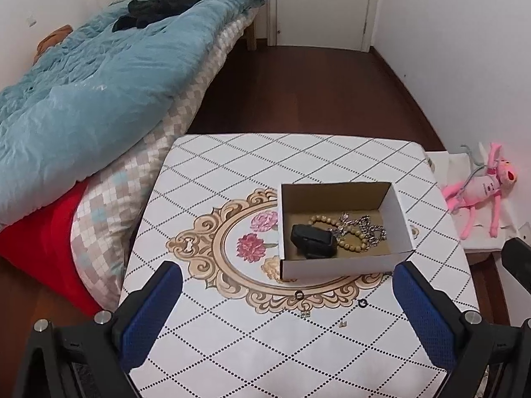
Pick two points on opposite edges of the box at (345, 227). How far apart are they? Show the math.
Physical size ~ 13.4 cm
Edge pixels: (343, 182), (348, 275)
Apparent size = sqrt((348 - 343)**2 + (275 - 182)**2) = 93 px
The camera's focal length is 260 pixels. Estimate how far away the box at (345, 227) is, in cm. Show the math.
Distance = focal length * physical size / apparent size = 260 * 13.4 / 93 = 37.5 cm
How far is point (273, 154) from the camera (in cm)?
50.2
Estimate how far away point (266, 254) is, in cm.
36.7
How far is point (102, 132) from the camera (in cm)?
37.9
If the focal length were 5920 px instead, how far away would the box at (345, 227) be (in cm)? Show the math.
Distance = focal length * physical size / apparent size = 5920 * 13.4 / 93 = 853.0 cm
